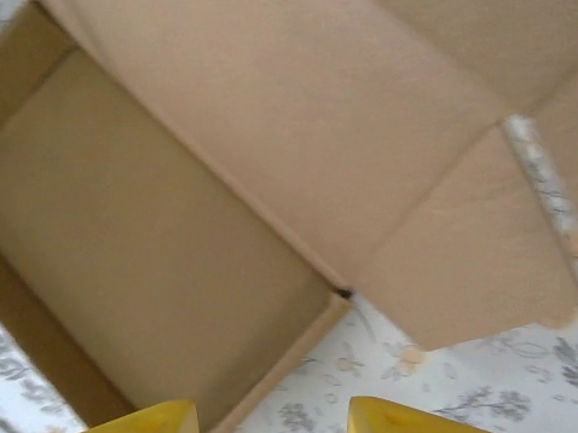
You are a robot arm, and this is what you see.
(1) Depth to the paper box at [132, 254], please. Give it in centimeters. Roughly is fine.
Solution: 32cm
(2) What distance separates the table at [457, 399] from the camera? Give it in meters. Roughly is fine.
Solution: 0.28m
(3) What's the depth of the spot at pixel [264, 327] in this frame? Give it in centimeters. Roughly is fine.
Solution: 30cm
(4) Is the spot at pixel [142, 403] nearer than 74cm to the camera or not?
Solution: yes
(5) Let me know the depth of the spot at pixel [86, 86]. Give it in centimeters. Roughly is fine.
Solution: 35cm
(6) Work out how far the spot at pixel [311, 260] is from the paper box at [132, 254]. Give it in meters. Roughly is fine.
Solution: 0.12m
